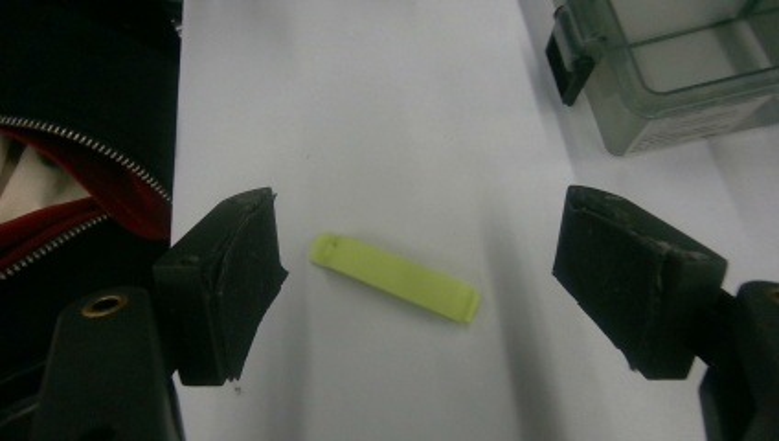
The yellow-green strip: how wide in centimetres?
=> roughly 1.2 cm
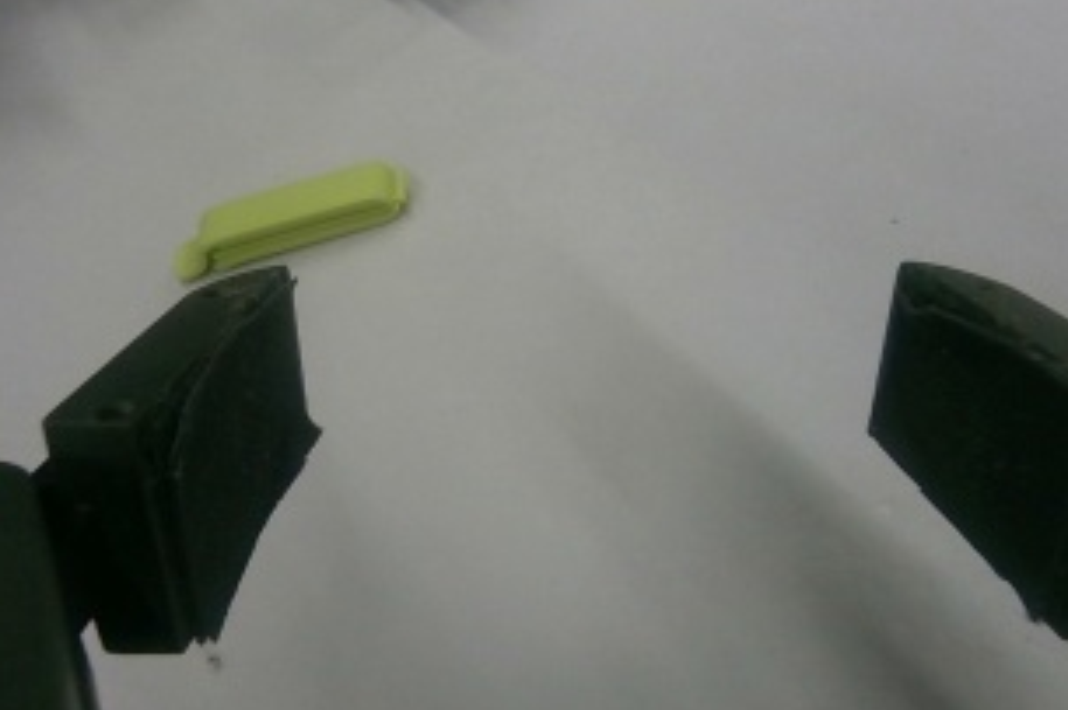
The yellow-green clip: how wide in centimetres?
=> roughly 1.5 cm
